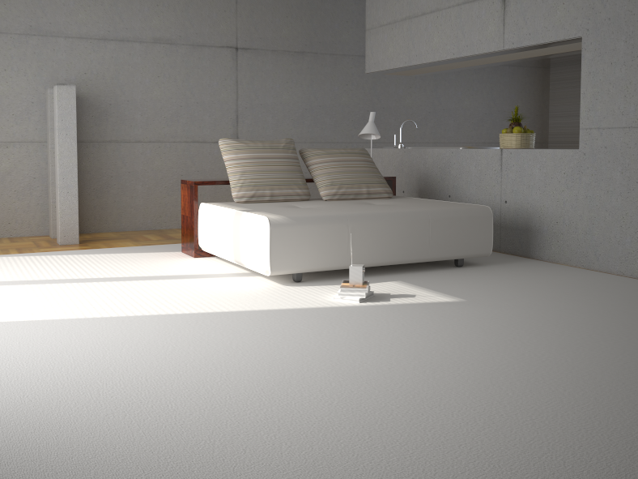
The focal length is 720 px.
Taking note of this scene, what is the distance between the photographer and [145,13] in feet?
27.9

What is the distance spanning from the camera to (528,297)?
5006mm

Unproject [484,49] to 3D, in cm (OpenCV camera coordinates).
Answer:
(165, -189, 708)

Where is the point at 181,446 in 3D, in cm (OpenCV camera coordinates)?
(-48, 72, 252)

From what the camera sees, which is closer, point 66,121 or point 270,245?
point 270,245

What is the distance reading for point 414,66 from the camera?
8258mm

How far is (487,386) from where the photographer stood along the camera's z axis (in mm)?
3184

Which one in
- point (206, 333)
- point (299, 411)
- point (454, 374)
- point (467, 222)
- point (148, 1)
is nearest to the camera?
point (299, 411)

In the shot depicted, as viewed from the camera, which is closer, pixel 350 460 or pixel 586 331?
pixel 350 460

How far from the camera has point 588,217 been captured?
6.12 m

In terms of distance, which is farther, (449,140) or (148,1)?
(449,140)

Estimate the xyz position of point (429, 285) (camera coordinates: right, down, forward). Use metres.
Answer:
(0.82, 0.34, 5.42)

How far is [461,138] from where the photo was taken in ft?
36.1

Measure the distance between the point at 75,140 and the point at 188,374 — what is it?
190 inches

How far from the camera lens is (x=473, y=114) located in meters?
11.1

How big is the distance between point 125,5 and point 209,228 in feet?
12.0

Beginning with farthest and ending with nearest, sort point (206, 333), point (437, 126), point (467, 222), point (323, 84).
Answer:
1. point (437, 126)
2. point (323, 84)
3. point (467, 222)
4. point (206, 333)

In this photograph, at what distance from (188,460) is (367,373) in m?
1.14

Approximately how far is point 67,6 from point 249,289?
15.9 ft

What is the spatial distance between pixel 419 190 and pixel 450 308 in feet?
12.0

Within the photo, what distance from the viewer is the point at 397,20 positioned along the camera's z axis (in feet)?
27.4

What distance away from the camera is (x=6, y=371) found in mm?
3315

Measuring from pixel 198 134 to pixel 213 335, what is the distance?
5.47 metres
